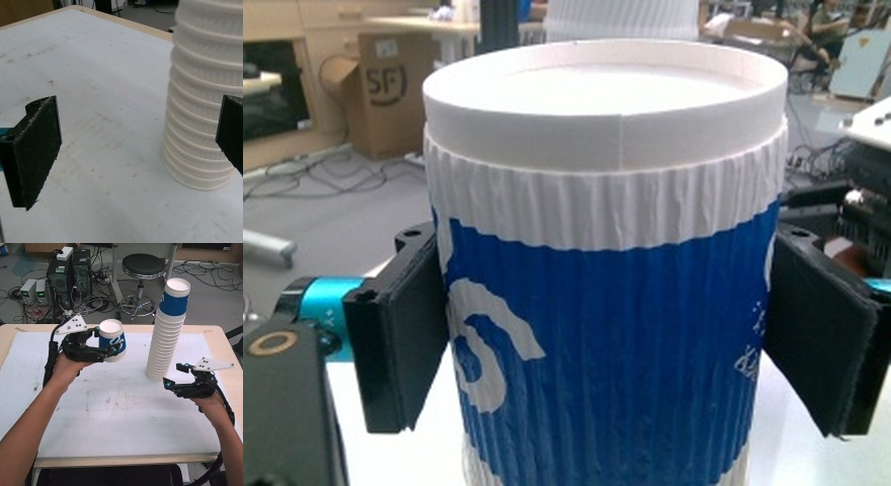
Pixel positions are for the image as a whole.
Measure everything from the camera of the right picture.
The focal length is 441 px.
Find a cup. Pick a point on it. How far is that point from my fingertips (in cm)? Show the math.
Where the fingertips would meet: pixel (598, 272), depth ≈ 11.4 cm
Cup: pixel (608, 304), depth ≈ 6.5 cm
Ahead = object depth - fingertip depth = 6.5 - 11.4 = -4.9 cm
Right of the fingertips ≈ -0.3 cm
Down from the fingertips ≈ 0.2 cm
Straight-line distance = √(ahead² + right² + down²) = √((-4.9)² + (-0.3)² + 0.2²) = 4.9 cm
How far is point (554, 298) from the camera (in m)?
0.066
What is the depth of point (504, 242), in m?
0.065
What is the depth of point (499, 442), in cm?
8.2
